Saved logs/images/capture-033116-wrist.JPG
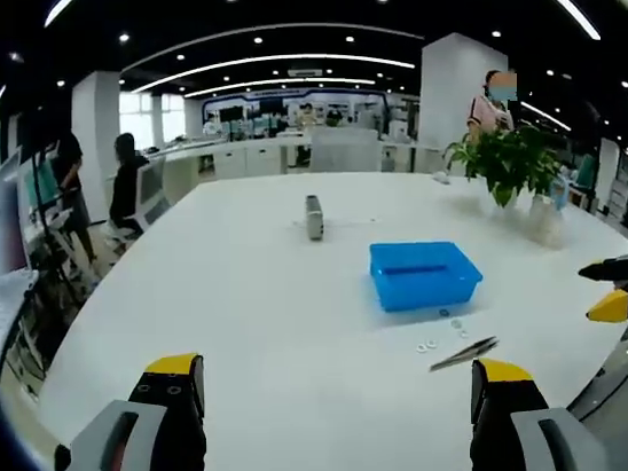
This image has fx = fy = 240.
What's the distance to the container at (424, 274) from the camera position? Around 0.406 meters.
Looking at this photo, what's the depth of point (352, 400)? Estimated at 0.218 meters.
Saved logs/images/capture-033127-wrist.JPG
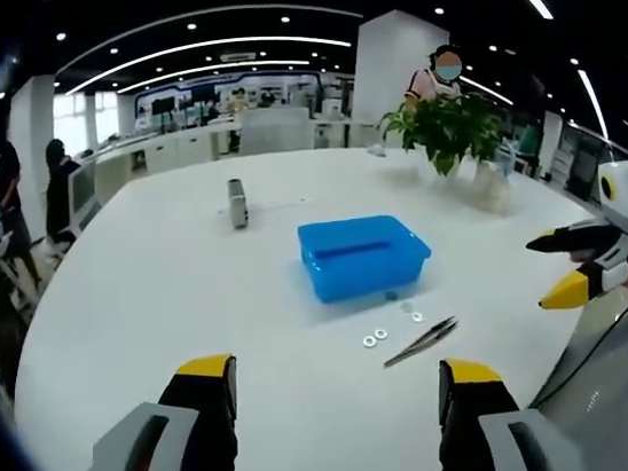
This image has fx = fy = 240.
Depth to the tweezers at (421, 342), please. Its depth is about 0.245 meters.
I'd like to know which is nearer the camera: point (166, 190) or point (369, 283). Point (369, 283), I think.
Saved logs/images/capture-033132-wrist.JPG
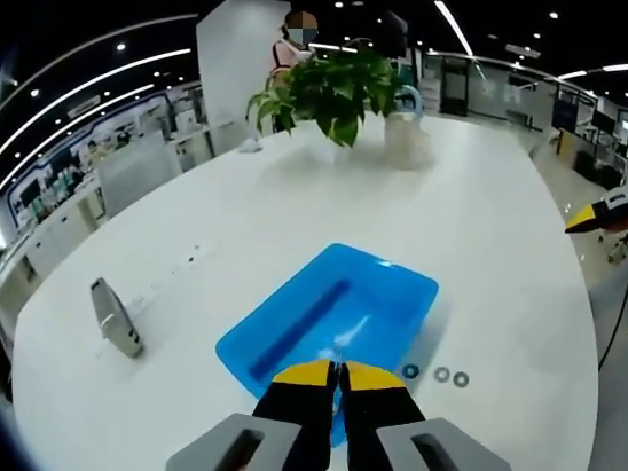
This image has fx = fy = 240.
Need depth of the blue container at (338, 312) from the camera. Close to 0.248 meters.
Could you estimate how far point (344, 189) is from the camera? Looks like 0.489 meters.
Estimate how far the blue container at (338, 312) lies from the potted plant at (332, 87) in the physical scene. 0.438 meters
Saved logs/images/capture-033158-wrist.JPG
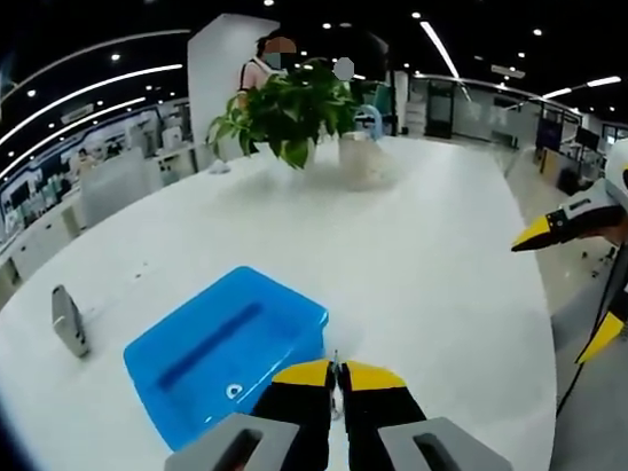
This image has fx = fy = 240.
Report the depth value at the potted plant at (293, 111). Approximately 0.448 meters.
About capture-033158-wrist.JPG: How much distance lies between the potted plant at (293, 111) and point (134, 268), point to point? My estimate is 0.438 meters.
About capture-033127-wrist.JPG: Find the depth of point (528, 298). It's about 0.276 meters away.
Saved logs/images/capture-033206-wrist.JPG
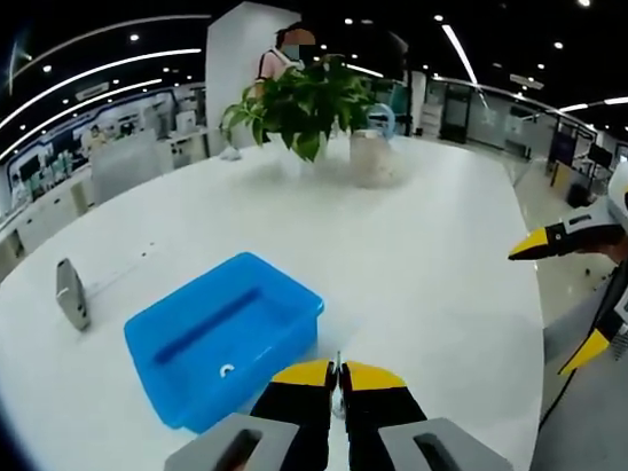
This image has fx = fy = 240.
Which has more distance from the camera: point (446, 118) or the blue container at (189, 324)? Point (446, 118), by depth.
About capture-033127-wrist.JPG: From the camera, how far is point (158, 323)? Approximately 0.263 meters.
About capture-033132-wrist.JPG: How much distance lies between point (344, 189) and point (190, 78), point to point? It comes to 5.077 meters.
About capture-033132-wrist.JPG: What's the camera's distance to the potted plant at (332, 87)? Around 0.439 meters.
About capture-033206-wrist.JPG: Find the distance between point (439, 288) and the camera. I'd estimate 0.277 meters.
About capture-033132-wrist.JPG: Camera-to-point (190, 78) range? I'd say 3.621 meters.
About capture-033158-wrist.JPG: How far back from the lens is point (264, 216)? 0.489 meters from the camera.
